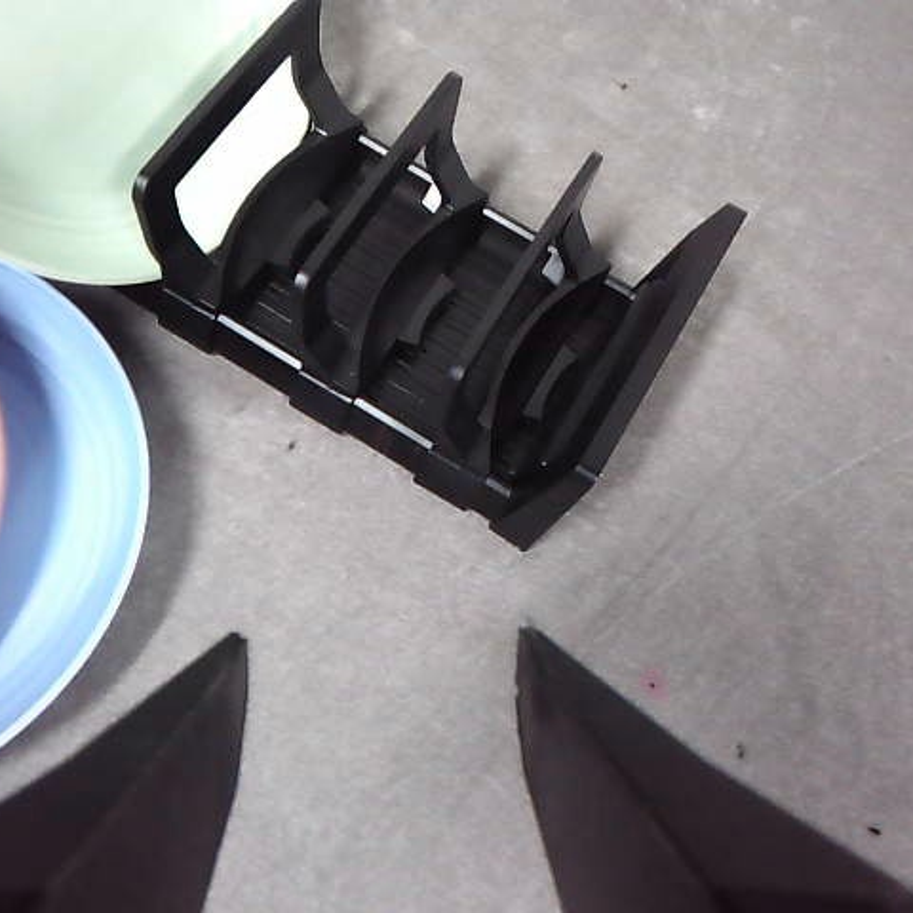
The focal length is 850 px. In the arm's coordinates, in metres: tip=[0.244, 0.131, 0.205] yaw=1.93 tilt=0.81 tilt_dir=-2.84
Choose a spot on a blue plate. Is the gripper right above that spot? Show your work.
Blue plate: pixel (46, 600)
Going straight down, the gripper lands at: (346, 771)
Error right in the picture ≈ -0.103 m
Error up in the picture ≈ 0.053 m
Picture right, in the arm's axes = (cos(yaw), sin(yaw)) = (cos(1.93), sin(1.93)) = (-0.352, 0.936)
Picture up, in the arm's axes = (-sin(yaw), cos(yaw)) = (-0.936, -0.352)
Move = error right · picture right + error up · picture up = -0.103 · (-0.352, 0.936) + 0.053 · (-0.936, -0.352) = (-0.013, -0.115) m
Target = tip + move = (0.244, 0.131) + (-0.013, -0.115) = (0.231, 0.016) m
Distance to move = √((-0.013)² + (-0.115)²) = 0.116 m
Lined up (within 0.02 m)? 0.116 ≥ 0.02, so no
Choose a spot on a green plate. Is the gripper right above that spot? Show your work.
Green plate: pixel (12, 118)
Going straight down, the gripper lands at: (346, 771)
Error right in the picture ≈ -0.120 m
Error up in the picture ≈ 0.199 m
Picture right, in the arm's axes = (cos(yaw), sin(yaw)) = (cos(1.93), sin(1.93)) = (-0.352, 0.936)
Picture up, in the arm's axes = (-sin(yaw), cos(yaw)) = (-0.936, -0.352)
Move = error right · picture right + error up · picture up = -0.120 · (-0.352, 0.936) + 0.199 · (-0.936, -0.352) = (-0.144, -0.182) m
Target = tip + move = (0.244, 0.131) + (-0.144, -0.182) = (0.100, -0.051) m
Distance to move = √((-0.144)² + (-0.182)²) = 0.232 m
Lined up (within 0.02 m)? 0.232 ≥ 0.02, so no
